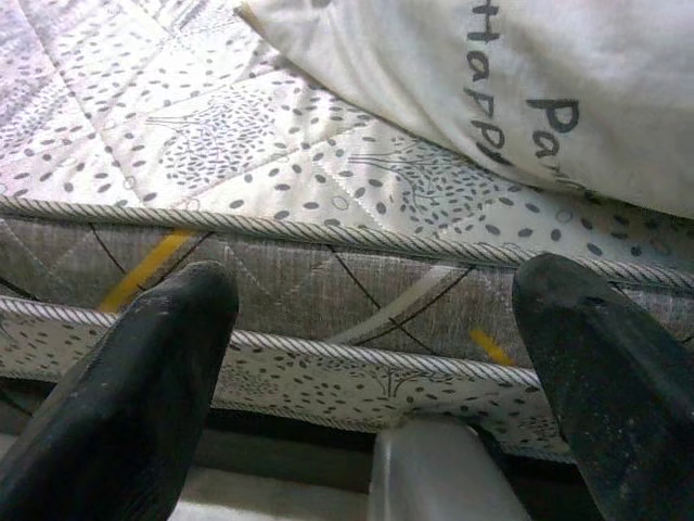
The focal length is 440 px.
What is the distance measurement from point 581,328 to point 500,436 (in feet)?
1.008

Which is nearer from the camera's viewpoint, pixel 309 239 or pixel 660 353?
pixel 660 353

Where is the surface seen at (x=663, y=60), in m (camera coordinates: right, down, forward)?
(0.109, -0.069, 0.152)

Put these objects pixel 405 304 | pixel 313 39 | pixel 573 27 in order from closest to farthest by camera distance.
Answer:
pixel 573 27
pixel 405 304
pixel 313 39

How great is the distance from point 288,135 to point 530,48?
0.160 m

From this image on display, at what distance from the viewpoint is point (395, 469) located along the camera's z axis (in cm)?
27.6

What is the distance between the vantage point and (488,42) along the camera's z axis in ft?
0.699

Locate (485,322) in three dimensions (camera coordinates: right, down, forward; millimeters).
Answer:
(74, 35, 240)

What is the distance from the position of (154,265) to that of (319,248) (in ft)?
0.325

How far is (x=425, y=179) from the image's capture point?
0.871ft

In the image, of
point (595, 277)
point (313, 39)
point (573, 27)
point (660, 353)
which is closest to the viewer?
point (660, 353)

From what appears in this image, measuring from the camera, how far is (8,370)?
0.389 meters

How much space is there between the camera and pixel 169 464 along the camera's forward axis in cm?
6.7

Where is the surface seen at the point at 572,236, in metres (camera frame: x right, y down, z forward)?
(0.121, -0.013, 0.238)

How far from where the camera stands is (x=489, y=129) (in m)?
0.243

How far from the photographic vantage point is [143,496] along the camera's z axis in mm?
62

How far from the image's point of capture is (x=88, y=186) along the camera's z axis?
10.72 inches

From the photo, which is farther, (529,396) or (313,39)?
(313,39)

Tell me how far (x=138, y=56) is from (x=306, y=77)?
0.152 meters

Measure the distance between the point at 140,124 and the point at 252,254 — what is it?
0.484 ft

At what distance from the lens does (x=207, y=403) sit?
0.281 ft

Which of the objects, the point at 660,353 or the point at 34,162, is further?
the point at 34,162

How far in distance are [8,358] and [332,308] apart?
306 mm
